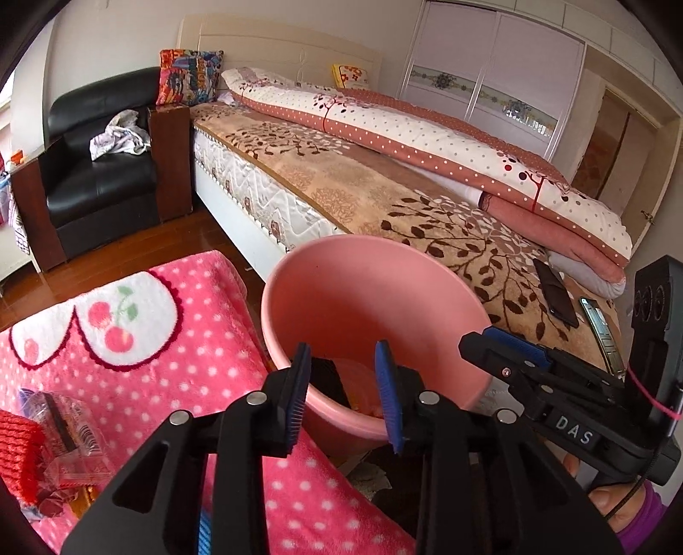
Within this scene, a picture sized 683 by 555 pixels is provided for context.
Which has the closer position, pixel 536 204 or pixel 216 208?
pixel 536 204

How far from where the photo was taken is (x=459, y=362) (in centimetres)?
25.6

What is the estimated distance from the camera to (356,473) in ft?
1.529

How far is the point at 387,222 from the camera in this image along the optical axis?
39.9cm

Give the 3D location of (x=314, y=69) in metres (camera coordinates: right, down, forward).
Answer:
(-0.212, -1.588, 1.487)

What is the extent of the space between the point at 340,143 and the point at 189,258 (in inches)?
21.97

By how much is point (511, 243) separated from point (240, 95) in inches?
49.04

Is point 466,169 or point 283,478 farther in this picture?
point 466,169

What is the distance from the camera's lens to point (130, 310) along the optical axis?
7.32 inches

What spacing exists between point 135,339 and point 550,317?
1.615 feet

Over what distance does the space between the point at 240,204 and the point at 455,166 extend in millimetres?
601

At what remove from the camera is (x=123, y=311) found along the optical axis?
0.182 meters

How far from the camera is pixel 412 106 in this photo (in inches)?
57.01

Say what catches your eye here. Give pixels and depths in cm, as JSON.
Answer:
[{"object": "bed", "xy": [384, 200], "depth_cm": 43.8}, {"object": "pink polka-dot blanket", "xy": [179, 341], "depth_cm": 18.7}]

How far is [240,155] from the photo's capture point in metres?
0.609

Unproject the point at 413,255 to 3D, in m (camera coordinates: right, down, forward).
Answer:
(0.085, -0.032, 0.307)

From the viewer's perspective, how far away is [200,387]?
16.6 centimetres

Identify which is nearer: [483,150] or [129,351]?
[129,351]
